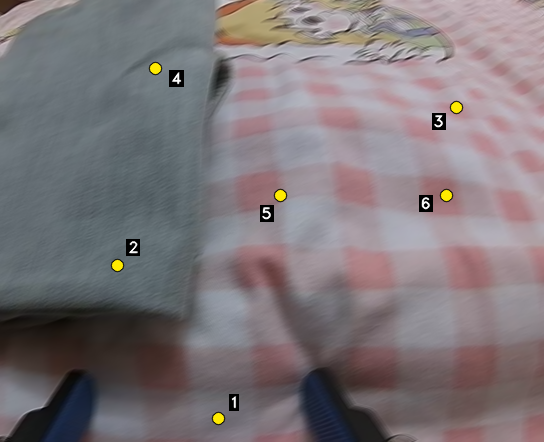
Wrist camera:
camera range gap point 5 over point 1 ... 31 millimeters.
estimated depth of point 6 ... 130 millimeters.
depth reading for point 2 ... 88 millimeters.
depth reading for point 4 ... 126 millimeters.
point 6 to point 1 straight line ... 117 millimeters.
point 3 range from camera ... 176 millimeters.
